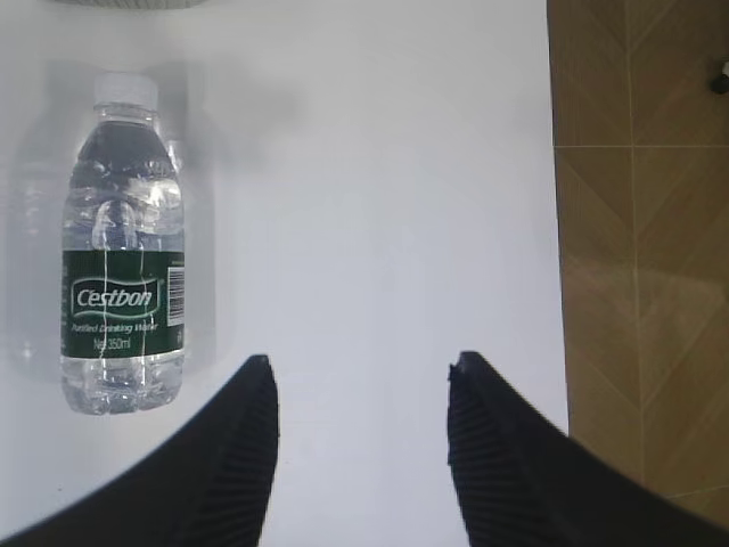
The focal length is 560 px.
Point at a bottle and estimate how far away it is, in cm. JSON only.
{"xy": [122, 245], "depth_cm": 28.2}
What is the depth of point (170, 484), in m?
0.072
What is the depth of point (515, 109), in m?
0.400
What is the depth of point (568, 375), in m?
1.225
